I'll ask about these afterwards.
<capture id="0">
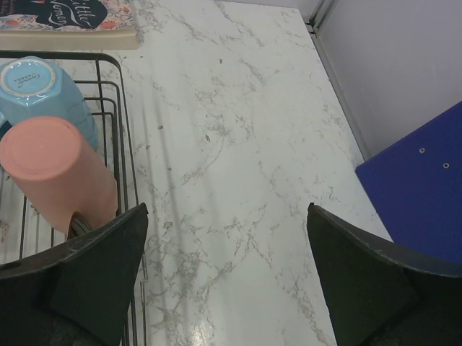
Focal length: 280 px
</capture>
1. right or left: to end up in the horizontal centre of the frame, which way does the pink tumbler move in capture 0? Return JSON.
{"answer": "right"}
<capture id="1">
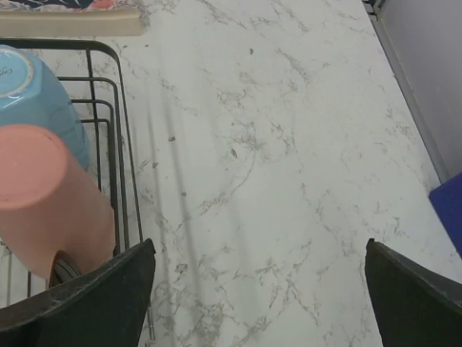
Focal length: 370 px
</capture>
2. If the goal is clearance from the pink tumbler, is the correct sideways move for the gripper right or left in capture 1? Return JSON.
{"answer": "right"}
